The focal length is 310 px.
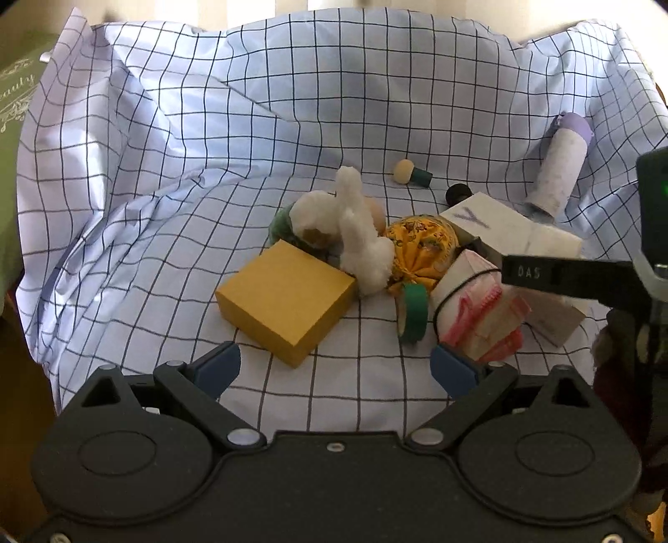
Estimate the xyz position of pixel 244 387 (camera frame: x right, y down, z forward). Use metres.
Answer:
(-0.068, 0.084, 0.211)

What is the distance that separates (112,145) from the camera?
27.8 centimetres

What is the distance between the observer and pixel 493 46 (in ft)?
1.066

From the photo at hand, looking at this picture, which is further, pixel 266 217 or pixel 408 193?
pixel 408 193

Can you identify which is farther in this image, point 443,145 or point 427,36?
point 443,145

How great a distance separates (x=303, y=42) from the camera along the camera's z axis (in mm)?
334

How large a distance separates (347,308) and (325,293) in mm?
34

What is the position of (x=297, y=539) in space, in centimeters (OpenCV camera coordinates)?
(-0.6, 4.1, 3.5)

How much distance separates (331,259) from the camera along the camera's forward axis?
28.1 cm

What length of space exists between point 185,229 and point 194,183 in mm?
103

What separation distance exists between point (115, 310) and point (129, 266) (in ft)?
0.199

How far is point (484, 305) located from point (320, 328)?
0.402ft

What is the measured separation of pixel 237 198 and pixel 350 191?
199 mm

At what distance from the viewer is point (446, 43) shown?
335 millimetres

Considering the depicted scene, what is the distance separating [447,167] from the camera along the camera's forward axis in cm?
45.0

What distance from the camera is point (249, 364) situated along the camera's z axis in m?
0.226

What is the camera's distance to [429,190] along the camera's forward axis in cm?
42.7

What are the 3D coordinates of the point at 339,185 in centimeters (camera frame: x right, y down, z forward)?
(0.2, -7.2, 25.0)

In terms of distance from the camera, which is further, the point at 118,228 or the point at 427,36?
the point at 427,36

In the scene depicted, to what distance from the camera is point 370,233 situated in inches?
10.21

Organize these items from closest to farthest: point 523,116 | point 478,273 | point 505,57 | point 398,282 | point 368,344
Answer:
point 478,273
point 368,344
point 398,282
point 505,57
point 523,116

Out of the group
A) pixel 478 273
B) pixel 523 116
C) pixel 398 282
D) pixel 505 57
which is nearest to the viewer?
pixel 478 273

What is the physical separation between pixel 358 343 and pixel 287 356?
0.060 m
